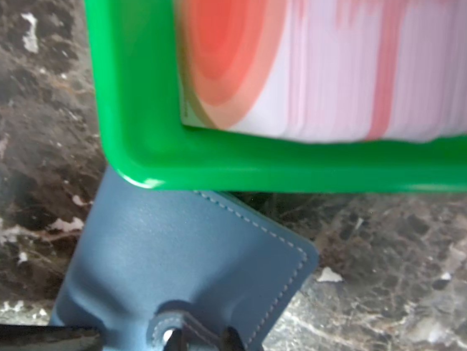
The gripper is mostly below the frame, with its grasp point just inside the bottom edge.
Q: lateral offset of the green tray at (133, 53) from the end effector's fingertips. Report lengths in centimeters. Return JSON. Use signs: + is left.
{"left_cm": 1.7}
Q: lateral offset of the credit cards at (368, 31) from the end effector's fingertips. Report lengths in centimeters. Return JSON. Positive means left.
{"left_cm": -2.7}
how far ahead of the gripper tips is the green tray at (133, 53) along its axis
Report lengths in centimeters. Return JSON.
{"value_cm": 1.0}
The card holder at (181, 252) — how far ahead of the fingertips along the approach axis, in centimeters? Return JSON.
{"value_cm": 1.3}
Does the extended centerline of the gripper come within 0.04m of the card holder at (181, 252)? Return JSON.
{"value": true}
